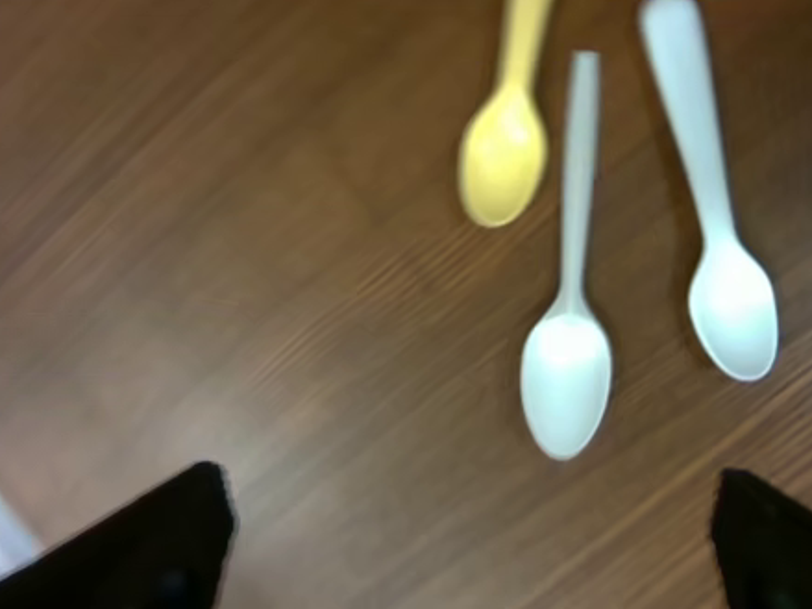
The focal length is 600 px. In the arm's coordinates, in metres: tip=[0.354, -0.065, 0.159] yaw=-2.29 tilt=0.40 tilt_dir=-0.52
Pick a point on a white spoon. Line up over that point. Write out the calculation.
White spoon: at (731, 297)
Going straight down, the gripper lands at: (504, 340)
Offset right in the image: about 0.093 m
Offset up in the image: about 0.020 m
Image right, in the arm's axes = (cos(yaw), sin(yaw)) = (cos(-2.29), sin(-2.29)) = (-0.659, -0.752)
Image up, in the arm's axes = (-sin(yaw), cos(yaw)) = (0.752, -0.659)
Move = offset right * image right + offset up * image up = 0.093 * (-0.659, -0.752) + 0.020 * (0.752, -0.659) = (-0.046, -0.083) m
Goal = tip + move = (0.354, -0.065) + (-0.046, -0.083) = (0.308, -0.148) m
Distance to move = sqrt((-0.046)^2 + (-0.083)^2) = 0.095 m
Already lined up (within 0.02 m)? 0.095 >= 0.02, so no
